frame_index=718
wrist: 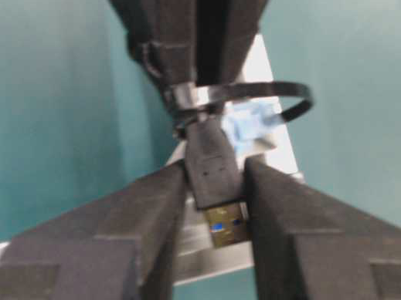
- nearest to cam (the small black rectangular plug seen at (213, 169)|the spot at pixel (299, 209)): the spot at pixel (299, 209)
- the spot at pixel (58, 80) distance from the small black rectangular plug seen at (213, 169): 10 centimetres
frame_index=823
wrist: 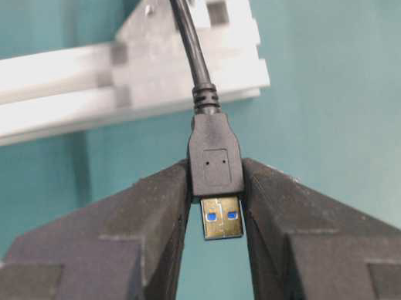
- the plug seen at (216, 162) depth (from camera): 13 centimetres
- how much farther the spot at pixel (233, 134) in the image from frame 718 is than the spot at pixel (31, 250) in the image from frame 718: 10 centimetres
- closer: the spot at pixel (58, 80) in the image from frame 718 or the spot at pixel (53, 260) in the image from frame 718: the spot at pixel (53, 260) in the image from frame 718
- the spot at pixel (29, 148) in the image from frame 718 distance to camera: 21 centimetres
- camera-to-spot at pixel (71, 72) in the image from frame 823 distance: 20 centimetres
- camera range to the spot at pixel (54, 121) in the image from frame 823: 20 centimetres
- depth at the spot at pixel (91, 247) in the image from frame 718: 9 centimetres
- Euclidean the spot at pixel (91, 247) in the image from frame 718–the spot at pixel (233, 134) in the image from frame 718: 10 centimetres
